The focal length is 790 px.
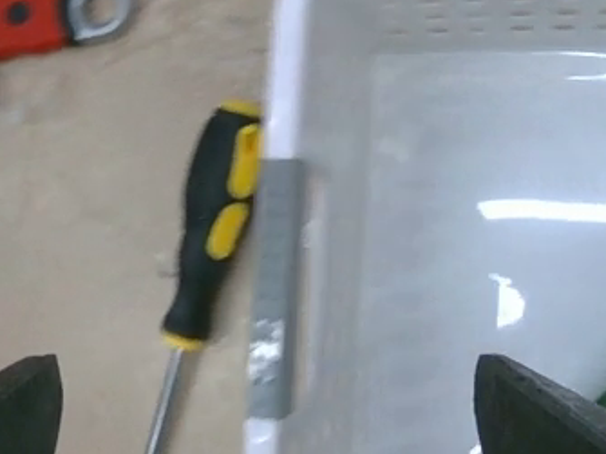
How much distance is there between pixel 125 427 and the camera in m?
0.347

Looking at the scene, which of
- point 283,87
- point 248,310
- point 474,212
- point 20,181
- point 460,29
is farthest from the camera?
point 20,181

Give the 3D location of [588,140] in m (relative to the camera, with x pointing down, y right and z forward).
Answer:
(-0.033, 0.107, 0.295)

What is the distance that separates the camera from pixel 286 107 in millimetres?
243

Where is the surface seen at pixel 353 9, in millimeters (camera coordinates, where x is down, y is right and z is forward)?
(-74, 17, 264)

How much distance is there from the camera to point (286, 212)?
0.242 metres

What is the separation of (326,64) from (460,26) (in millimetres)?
55

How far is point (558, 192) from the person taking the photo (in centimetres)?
29.8

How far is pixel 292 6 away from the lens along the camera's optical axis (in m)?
0.245

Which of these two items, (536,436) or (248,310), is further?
(248,310)

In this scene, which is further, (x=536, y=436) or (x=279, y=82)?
(x=279, y=82)

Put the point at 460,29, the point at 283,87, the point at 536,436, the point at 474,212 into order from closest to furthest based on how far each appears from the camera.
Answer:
the point at 536,436 < the point at 283,87 < the point at 460,29 < the point at 474,212

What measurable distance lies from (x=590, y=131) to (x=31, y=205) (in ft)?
0.809

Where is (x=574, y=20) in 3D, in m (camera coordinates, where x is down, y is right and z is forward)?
(-0.072, 0.094, 0.270)

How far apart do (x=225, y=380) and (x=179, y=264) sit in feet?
0.177

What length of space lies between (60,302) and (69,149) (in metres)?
0.071

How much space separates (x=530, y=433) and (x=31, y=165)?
30.2 cm

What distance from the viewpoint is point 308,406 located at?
26.0cm

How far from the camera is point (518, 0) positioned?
25.5 centimetres

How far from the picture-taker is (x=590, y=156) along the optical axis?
0.968 ft

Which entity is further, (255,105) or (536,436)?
(255,105)

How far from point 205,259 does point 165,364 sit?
0.057 meters

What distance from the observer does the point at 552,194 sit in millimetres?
298
